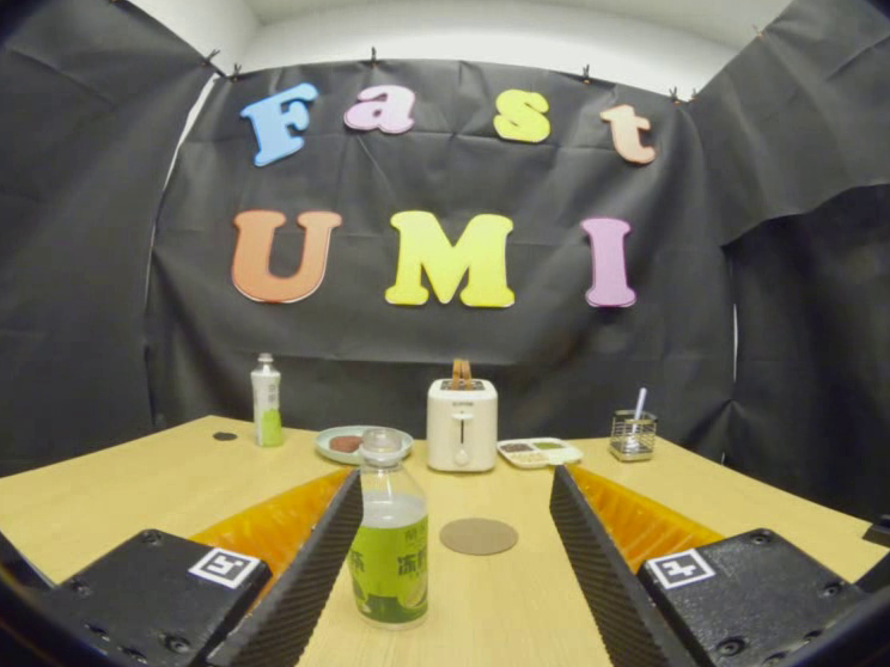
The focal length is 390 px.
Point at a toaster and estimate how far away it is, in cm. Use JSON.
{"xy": [462, 424], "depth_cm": 62.3}
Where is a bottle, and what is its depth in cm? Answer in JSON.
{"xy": [390, 533], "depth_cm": 18.7}
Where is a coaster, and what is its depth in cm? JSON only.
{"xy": [479, 536], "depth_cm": 38.5}
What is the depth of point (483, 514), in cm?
44.9
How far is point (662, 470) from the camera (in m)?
0.588
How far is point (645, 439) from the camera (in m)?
0.669
